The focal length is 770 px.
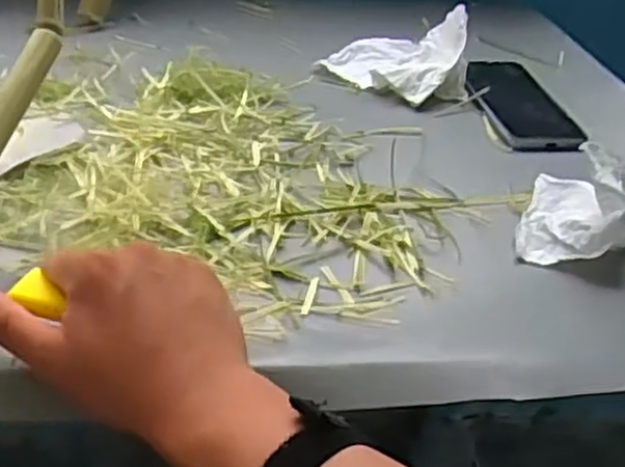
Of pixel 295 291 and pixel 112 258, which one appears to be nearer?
pixel 112 258

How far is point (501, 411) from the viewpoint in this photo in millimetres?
1541

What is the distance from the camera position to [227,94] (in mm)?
673

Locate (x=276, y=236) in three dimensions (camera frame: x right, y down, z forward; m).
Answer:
(-0.024, 0.002, 0.517)

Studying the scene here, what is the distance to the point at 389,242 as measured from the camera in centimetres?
52.3

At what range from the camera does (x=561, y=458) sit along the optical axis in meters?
1.521

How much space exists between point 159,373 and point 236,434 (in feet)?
0.176

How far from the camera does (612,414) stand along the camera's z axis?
149.9 cm

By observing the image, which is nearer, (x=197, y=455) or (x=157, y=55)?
(x=197, y=455)

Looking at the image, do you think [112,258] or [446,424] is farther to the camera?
[446,424]

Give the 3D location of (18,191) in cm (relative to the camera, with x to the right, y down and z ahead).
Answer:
(-20.2, -2.9, 52.3)

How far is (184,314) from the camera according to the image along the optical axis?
0.373 m

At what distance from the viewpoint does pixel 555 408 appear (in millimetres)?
1551

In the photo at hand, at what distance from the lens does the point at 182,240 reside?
50.2 centimetres

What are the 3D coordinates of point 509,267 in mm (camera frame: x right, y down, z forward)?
(133, 23, 518)

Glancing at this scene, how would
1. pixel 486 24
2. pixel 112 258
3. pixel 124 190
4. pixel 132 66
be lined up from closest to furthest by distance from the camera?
1. pixel 112 258
2. pixel 124 190
3. pixel 132 66
4. pixel 486 24

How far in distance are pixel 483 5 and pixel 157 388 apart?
0.717 meters

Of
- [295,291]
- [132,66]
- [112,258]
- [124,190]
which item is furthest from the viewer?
[132,66]

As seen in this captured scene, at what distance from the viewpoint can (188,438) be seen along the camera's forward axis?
1.100 feet

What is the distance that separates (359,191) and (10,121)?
241 mm

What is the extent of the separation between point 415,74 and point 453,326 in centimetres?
32.0

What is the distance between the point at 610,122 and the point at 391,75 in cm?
20.1

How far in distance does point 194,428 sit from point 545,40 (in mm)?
661
